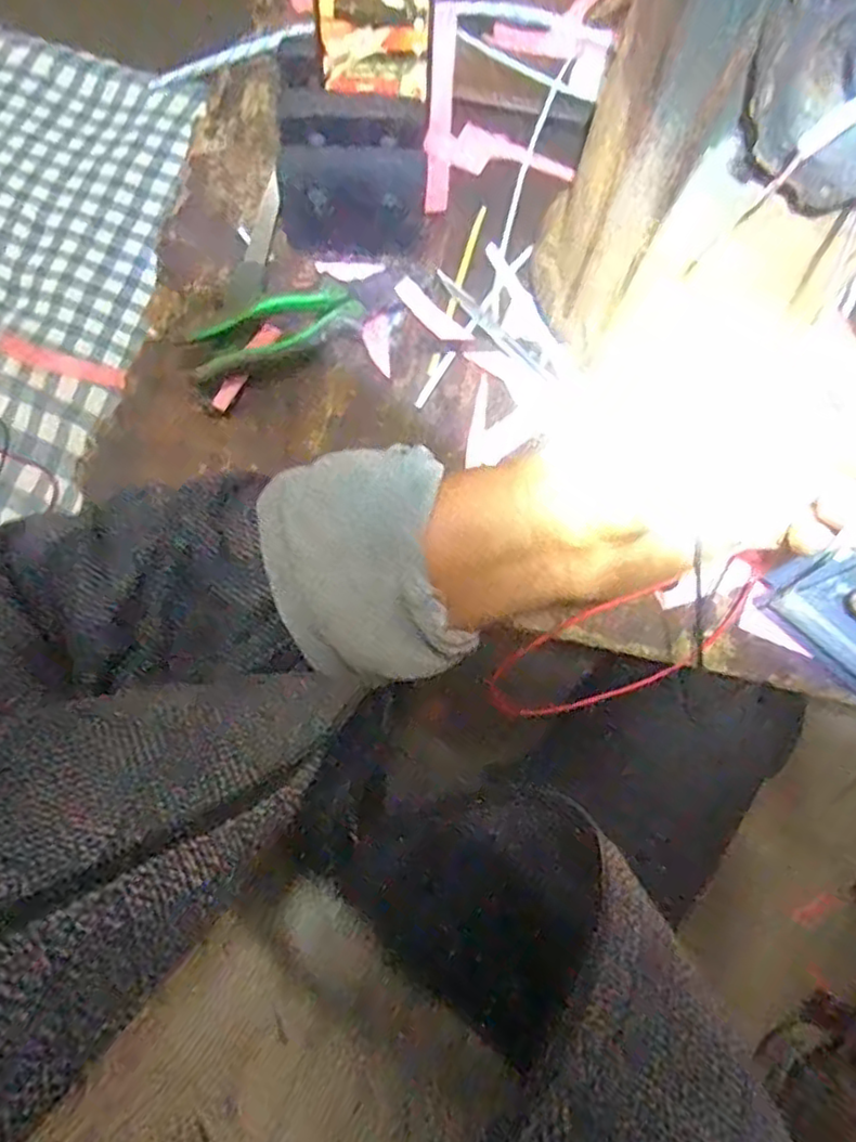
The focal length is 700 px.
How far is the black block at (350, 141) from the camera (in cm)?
51.3
